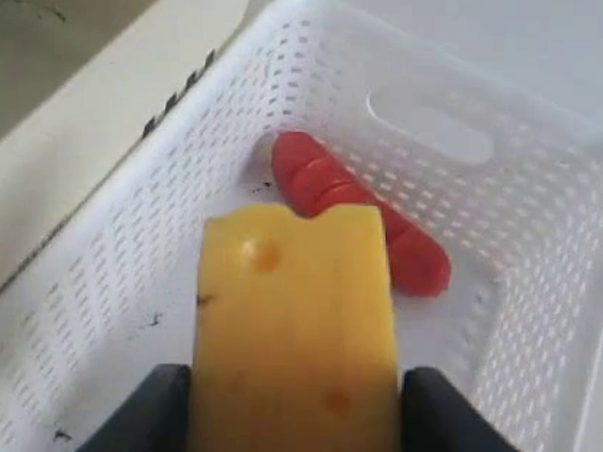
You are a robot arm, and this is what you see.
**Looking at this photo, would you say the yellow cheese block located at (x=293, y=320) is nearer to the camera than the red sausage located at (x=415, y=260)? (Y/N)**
Y

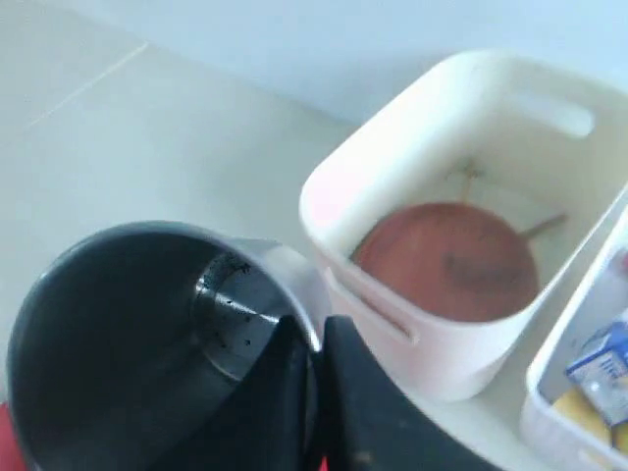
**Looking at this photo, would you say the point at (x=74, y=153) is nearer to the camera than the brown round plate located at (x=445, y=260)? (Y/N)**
N

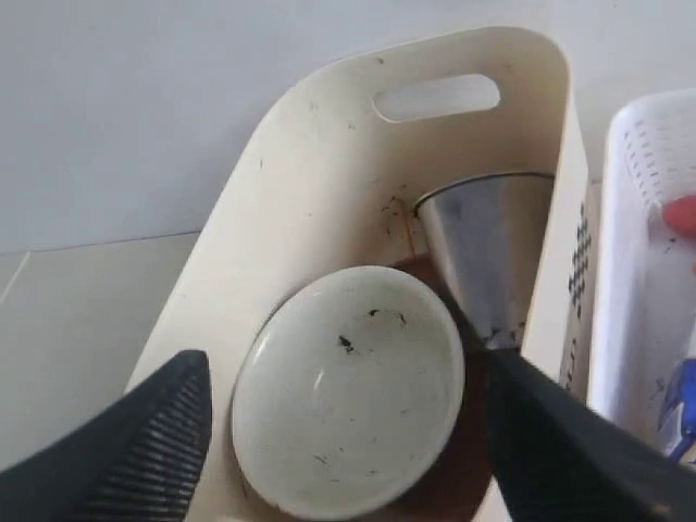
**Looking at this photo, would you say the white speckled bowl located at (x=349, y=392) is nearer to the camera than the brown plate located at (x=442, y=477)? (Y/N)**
N

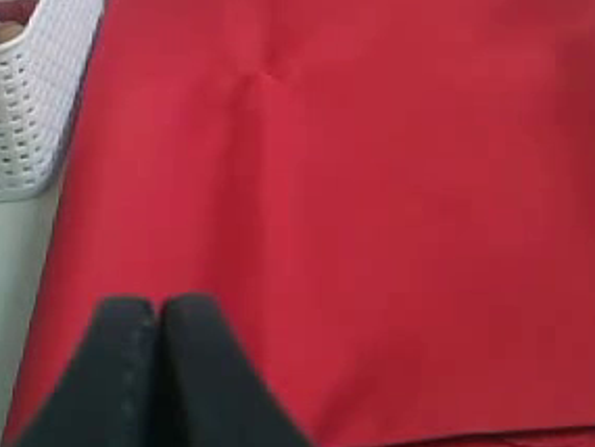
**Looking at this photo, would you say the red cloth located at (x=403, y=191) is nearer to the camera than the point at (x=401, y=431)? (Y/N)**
N

